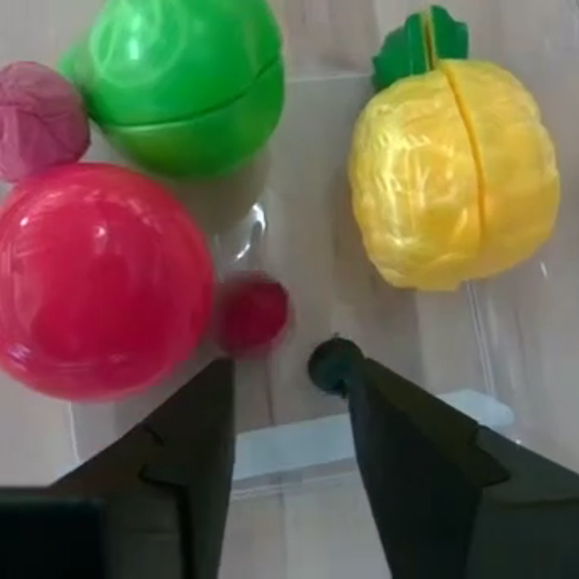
the yellow fruit at (452, 172) width (real) ... 53 mm
the tiny red berry at (251, 314) depth from viewpoint ... 143 mm
line length the tiny red berry at (251, 314) to the red ball at (87, 279) ... 52 mm
spatial distance the green fruit at (184, 81) to the yellow fruit at (452, 172) ... 62 mm
